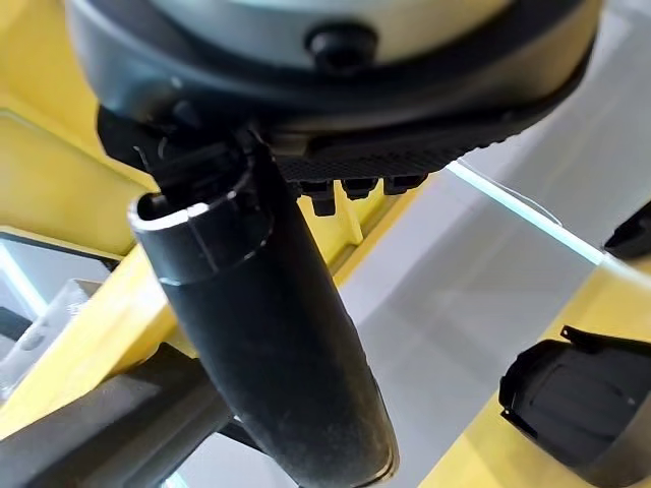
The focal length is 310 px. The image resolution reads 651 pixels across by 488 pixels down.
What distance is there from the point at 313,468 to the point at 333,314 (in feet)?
0.14

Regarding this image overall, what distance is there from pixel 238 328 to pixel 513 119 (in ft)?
0.22

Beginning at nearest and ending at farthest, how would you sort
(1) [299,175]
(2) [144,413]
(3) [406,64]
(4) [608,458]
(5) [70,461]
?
(3) [406,64] → (1) [299,175] → (5) [70,461] → (2) [144,413] → (4) [608,458]

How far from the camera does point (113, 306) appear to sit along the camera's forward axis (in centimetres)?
20.3

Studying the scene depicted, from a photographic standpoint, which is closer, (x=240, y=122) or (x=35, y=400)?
(x=240, y=122)

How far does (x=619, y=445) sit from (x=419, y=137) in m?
0.32

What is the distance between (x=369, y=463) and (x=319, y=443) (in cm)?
1.9

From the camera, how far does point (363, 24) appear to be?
0.150ft

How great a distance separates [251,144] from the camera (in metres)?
0.06

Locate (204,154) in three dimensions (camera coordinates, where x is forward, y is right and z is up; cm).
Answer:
(5.5, -2.2, 1.8)

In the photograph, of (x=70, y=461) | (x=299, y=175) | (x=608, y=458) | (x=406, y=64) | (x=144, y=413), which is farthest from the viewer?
(x=608, y=458)

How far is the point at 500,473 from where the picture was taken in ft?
1.25

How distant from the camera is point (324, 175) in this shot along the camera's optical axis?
0.245 feet

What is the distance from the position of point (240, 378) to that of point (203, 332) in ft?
0.04

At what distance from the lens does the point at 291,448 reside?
0.245 ft

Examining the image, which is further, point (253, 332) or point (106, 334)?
point (106, 334)

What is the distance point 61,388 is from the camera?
203mm

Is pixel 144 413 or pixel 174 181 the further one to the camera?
pixel 144 413

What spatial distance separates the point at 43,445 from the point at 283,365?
7.57 inches

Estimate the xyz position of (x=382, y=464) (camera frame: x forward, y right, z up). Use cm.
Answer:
(8.7, 1.7, -6.0)

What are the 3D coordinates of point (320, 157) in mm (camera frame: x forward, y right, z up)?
(66, -1, 21)

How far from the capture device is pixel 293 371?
6.7 cm

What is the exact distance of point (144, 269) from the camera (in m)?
0.20
